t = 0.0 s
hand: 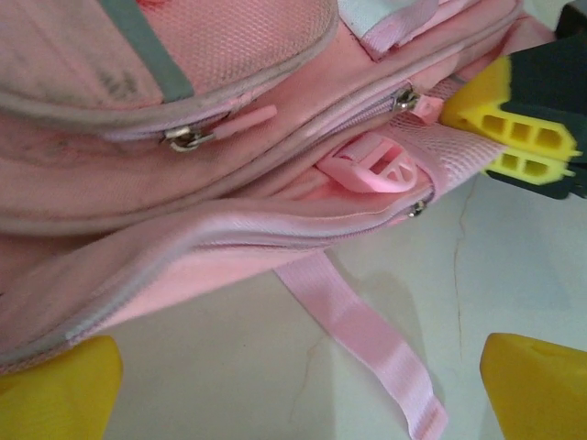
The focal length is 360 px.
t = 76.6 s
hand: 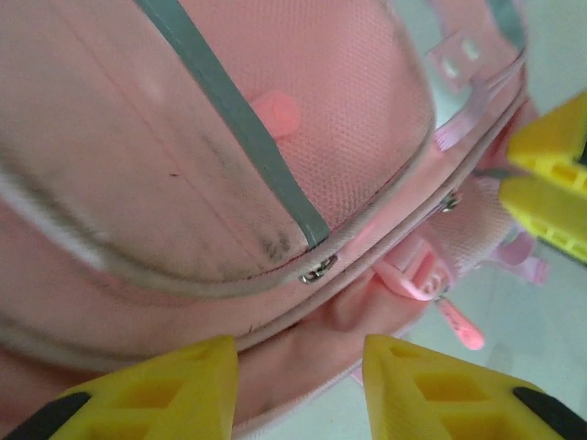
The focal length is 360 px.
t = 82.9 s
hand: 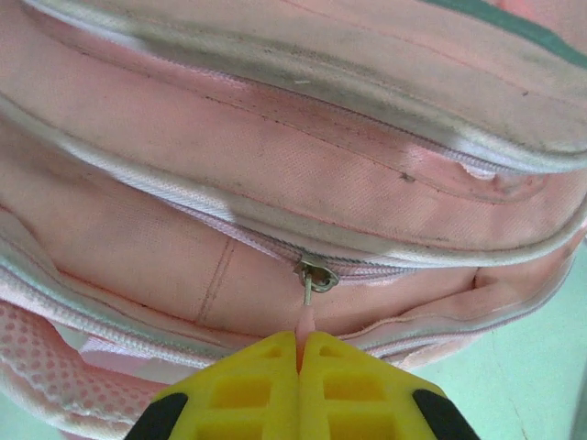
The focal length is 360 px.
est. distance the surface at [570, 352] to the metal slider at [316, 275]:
263 millimetres
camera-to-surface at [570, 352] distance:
265 millimetres
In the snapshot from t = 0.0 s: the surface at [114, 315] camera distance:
83 millimetres
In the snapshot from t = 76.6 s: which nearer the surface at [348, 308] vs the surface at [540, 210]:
the surface at [348, 308]
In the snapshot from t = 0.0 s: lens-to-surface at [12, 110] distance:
78 millimetres
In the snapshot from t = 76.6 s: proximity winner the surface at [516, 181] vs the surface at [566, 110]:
the surface at [566, 110]
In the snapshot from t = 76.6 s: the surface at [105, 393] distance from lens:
64 millimetres
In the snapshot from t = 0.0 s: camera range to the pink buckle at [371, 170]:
143 millimetres
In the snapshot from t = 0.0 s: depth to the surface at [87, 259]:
89 millimetres
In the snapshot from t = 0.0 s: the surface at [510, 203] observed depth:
273 millimetres
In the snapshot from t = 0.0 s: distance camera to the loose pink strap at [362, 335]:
178 millimetres
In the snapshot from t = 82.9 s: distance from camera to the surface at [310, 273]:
113 millimetres
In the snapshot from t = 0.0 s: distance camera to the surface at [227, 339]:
147 millimetres
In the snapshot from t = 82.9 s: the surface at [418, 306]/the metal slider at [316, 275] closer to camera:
the metal slider at [316, 275]
